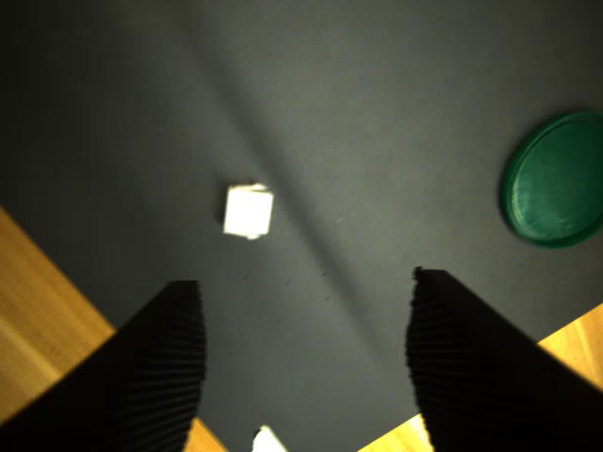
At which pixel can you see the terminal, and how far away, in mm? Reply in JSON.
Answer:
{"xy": [249, 211], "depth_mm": 278}

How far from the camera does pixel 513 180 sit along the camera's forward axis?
30.5 centimetres

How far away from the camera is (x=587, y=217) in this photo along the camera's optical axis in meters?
0.326

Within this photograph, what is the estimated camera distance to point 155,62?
0.256 m

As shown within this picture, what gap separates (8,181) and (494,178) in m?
0.241

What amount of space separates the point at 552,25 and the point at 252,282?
7.72 inches

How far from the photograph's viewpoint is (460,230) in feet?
1.040

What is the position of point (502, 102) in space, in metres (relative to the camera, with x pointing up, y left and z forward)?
(0.063, -0.101, 0.291)

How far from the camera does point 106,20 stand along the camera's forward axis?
246 mm

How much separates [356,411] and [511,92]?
7.92 inches

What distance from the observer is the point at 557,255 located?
1.103 feet

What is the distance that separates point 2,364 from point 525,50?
30.7 cm

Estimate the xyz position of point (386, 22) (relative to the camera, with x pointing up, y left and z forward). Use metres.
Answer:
(0.095, -0.039, 0.267)

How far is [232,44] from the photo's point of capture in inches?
10.18

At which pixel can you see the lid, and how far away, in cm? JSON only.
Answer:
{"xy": [557, 179], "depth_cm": 31.1}

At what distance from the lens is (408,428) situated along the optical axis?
14.57 inches
